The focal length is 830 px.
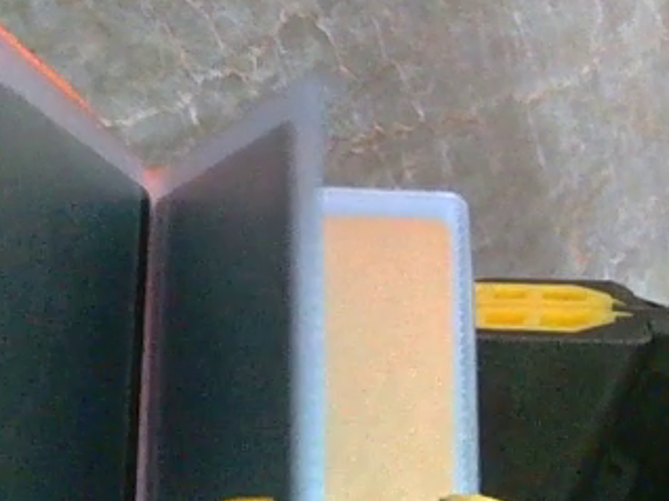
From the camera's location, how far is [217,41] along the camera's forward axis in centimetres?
18.5

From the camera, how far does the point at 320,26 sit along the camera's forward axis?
0.712 feet

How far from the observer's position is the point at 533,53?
33.0 centimetres

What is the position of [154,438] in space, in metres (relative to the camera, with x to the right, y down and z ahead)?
(-0.026, 0.027, 0.119)

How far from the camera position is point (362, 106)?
22.8 cm

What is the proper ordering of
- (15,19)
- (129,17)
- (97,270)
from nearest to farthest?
1. (97,270)
2. (15,19)
3. (129,17)

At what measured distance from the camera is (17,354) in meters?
0.09

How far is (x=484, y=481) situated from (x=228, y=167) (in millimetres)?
88

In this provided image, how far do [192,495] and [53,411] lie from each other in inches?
0.84

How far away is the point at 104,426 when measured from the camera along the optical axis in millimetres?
109

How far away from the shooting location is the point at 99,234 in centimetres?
11.0

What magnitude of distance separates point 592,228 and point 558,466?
21.8 centimetres

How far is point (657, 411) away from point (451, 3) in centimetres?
16.8

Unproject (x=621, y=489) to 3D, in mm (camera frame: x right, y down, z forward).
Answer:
(56, 47, 161)

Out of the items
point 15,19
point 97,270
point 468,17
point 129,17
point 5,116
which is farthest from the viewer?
point 468,17

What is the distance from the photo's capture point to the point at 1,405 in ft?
0.27

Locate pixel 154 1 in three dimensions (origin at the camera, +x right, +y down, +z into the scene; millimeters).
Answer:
(-37, -52, 171)

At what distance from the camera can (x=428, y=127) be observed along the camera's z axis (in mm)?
255

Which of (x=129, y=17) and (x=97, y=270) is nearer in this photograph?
(x=97, y=270)

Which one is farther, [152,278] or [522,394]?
[522,394]

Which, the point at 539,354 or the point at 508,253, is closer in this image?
the point at 539,354

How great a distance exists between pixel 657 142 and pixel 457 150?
0.782 ft
